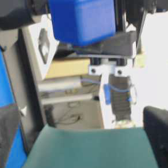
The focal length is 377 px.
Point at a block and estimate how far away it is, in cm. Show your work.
Position in the image: (82, 16)
Edge pixels: (51, 22), (114, 14)
Size in the image = sqrt((114 - 51)^2 + (22 - 14)^2) = 64 px
Real size: about 5.3 cm
Depth = focal length * real size / size in the image = 377 * 5.3 / 64 = 31.2 cm
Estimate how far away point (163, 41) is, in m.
3.069
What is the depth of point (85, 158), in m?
0.869
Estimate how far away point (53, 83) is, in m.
2.718
